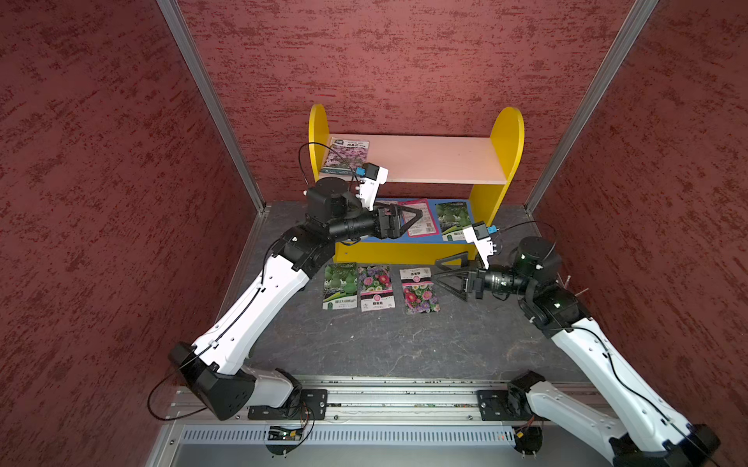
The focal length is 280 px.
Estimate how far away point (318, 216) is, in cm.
47.9
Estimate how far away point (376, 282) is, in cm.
98.9
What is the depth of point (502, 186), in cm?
74.8
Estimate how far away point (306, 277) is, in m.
0.478
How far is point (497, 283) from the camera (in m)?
0.559
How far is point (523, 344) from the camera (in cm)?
86.4
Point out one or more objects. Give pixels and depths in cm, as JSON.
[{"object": "aster seed bag top", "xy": [376, 293], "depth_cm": 96.6}, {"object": "green gourd seed bag", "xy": [340, 292], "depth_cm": 96.8}]
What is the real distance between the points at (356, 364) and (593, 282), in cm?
79.2
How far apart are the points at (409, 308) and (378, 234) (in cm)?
45.9
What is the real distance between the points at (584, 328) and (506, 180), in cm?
39.8
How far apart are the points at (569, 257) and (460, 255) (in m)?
0.628
